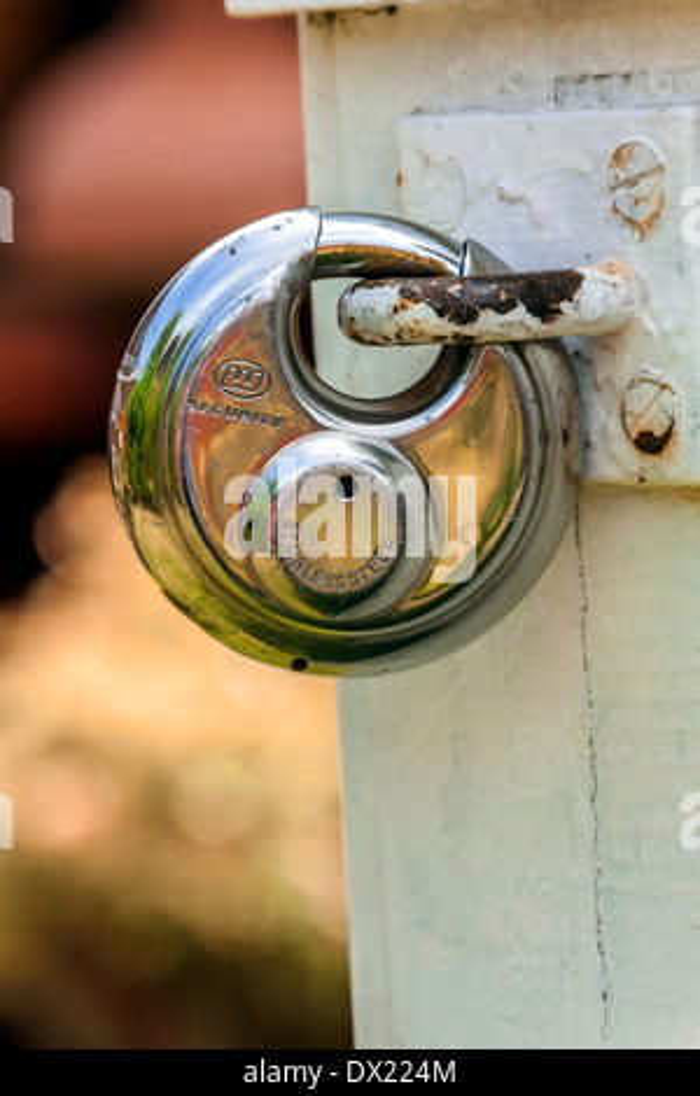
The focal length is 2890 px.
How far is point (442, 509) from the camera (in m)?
0.430
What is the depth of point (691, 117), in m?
0.420
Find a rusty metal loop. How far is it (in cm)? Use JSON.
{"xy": [491, 306], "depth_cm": 41.7}
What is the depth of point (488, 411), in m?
0.431
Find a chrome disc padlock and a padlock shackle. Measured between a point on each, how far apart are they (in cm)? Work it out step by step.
Chrome disc padlock: pixel (337, 465), depth ≈ 42.4 cm
Padlock shackle: pixel (381, 248), depth ≈ 42.9 cm
Difference across the image ≈ 3.3 cm
Depth difference = 42.9 − 42.4 = 0.5 cm
Distance = √(difference across the image² + depth difference²) = √(3.3² + 0.5²) = 3.3 cm
